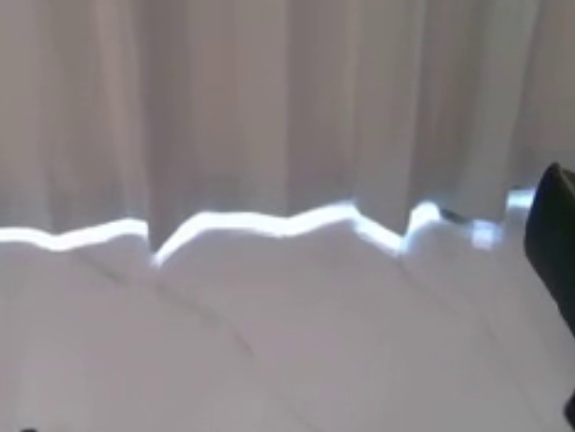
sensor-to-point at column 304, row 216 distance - 1.47 m
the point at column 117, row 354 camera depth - 1.18 m
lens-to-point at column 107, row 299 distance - 1.28 m
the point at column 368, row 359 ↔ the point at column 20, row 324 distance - 0.54 m
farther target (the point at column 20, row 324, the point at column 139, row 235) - The point at column 139, row 235
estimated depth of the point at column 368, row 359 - 1.19 m
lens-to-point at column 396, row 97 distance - 1.34 m
